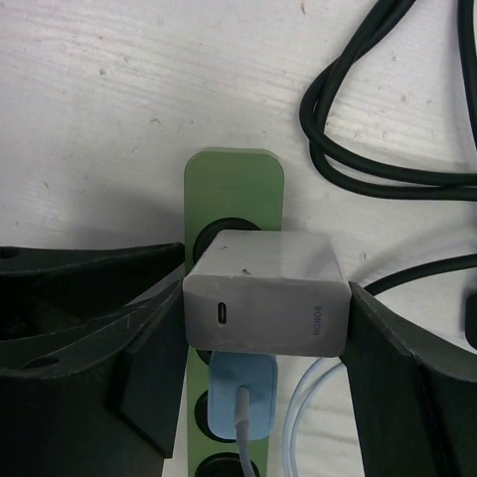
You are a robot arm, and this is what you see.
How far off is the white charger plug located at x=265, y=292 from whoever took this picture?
13 cm
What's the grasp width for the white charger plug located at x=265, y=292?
5 cm
